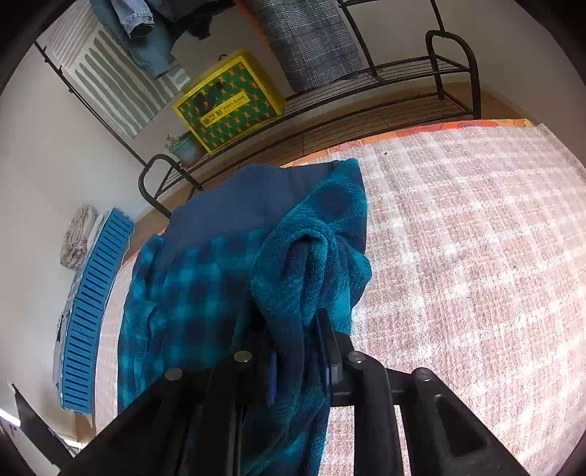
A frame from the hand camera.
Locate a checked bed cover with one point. (476, 256)
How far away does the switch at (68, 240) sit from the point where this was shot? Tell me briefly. The camera can't see the switch from here.
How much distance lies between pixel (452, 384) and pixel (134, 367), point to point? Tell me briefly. Just about 33.4 cm.
